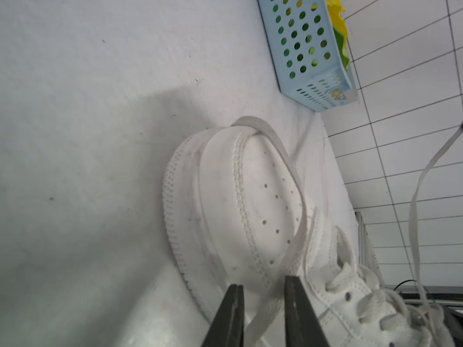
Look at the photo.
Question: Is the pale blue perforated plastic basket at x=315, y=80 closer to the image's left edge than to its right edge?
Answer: No

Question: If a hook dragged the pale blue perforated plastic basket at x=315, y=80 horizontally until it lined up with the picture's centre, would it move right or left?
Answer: Left

